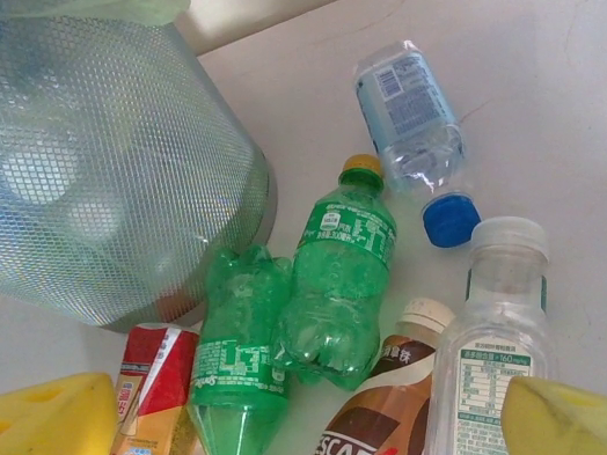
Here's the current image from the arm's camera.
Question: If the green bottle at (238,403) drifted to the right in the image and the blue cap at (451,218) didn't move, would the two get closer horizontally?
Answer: yes

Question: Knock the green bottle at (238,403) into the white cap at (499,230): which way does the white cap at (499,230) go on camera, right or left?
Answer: right

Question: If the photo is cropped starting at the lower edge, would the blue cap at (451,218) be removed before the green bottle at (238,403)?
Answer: no

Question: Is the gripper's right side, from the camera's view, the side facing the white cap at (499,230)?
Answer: yes

